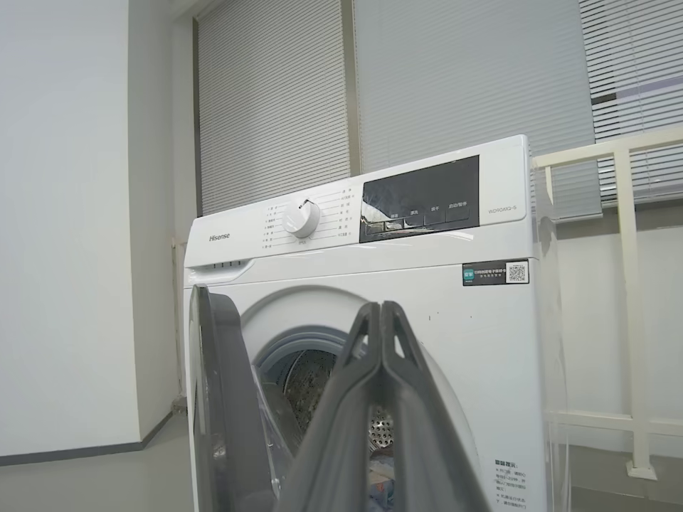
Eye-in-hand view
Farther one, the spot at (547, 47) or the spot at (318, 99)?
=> The spot at (318, 99).
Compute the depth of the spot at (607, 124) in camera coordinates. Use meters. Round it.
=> 0.84 m.
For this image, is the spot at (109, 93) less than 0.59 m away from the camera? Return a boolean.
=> False
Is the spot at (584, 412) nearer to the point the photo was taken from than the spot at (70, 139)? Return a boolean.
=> True
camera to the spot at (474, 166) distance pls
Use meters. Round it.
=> 0.32 m.
